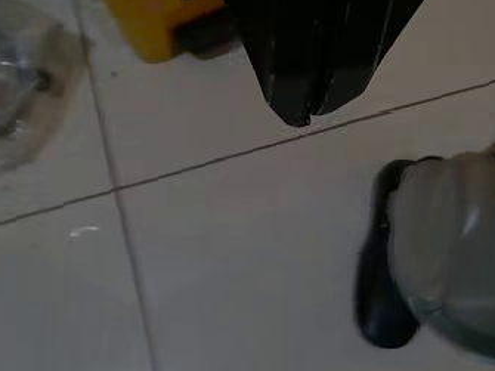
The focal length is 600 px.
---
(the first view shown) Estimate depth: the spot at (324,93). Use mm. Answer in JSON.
{"estimate_mm": 90}
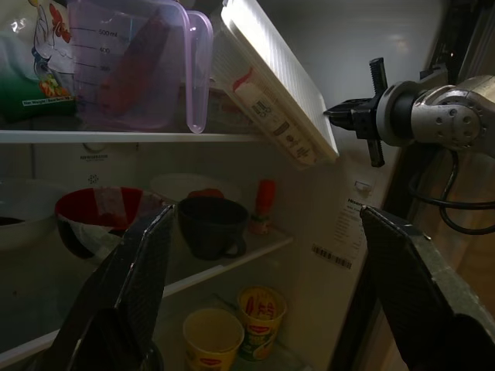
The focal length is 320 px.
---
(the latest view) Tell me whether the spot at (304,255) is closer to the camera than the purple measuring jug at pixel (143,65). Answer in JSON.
{"estimate": false}
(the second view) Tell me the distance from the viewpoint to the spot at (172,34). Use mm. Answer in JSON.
{"estimate_mm": 288}
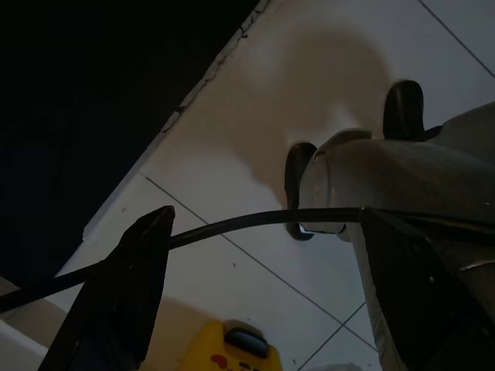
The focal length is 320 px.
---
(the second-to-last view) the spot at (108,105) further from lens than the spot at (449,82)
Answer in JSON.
{"estimate": false}
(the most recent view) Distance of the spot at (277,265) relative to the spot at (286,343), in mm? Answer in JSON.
{"estimate_mm": 182}
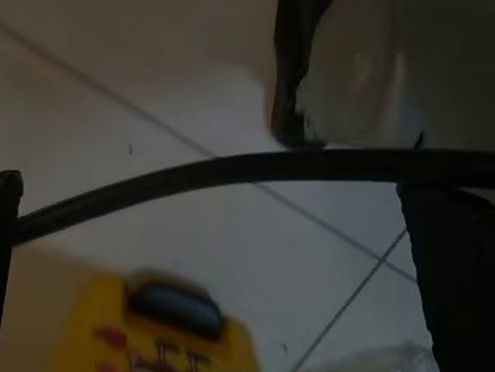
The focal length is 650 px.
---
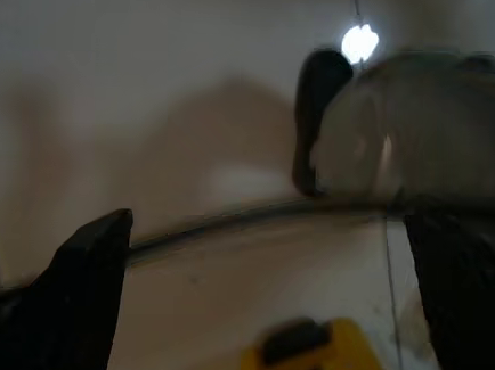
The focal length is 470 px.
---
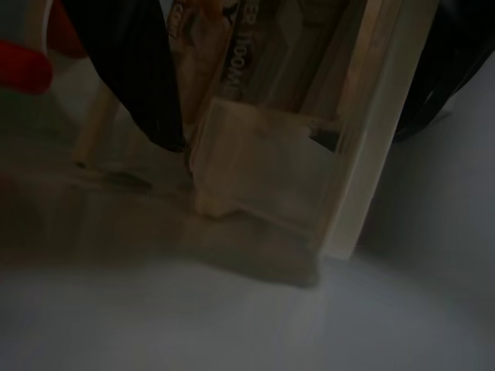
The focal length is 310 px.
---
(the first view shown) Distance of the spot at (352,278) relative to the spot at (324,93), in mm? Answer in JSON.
{"estimate_mm": 562}
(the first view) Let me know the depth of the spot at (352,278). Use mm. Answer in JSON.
{"estimate_mm": 632}
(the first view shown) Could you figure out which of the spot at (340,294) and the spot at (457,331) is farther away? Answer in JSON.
{"estimate": "spot at (340,294)"}
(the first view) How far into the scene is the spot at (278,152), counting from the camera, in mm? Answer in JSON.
{"estimate_mm": 644}
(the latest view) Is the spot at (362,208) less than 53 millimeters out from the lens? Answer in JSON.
{"estimate": false}
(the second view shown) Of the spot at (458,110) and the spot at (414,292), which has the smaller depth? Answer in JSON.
{"estimate": "spot at (414,292)"}
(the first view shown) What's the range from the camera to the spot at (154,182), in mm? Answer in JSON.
{"estimate_mm": 649}
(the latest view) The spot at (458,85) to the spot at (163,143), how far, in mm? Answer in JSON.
{"estimate_mm": 74}
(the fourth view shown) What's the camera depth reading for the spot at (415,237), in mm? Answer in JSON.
{"estimate_mm": 110}
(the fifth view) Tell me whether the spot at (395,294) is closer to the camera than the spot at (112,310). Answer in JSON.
{"estimate": false}
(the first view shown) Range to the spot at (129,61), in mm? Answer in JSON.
{"estimate_mm": 669}
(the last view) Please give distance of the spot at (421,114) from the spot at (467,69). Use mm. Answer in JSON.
{"estimate_mm": 13}
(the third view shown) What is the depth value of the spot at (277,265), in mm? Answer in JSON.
{"estimate_mm": 639}
